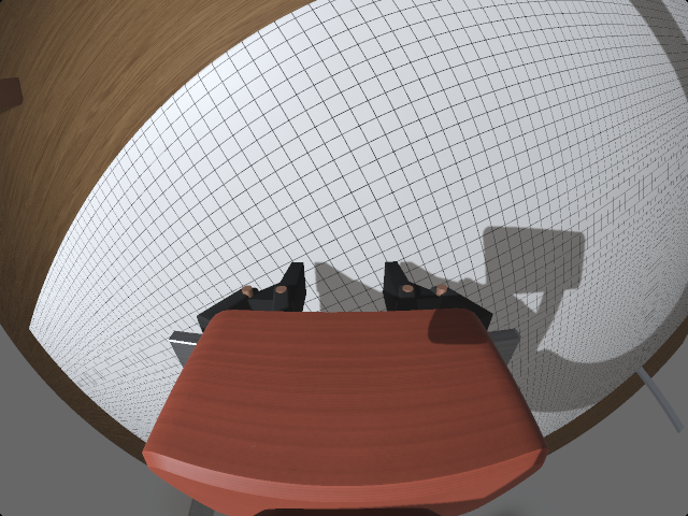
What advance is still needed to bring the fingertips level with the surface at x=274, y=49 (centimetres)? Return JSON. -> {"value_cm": 1.3}
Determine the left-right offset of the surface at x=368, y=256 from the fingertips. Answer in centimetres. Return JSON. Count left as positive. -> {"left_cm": -1.3}
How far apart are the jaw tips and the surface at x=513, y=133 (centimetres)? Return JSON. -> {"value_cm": 12.5}
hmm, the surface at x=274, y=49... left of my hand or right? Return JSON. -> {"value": "left"}
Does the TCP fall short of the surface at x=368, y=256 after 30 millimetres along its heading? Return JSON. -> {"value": false}
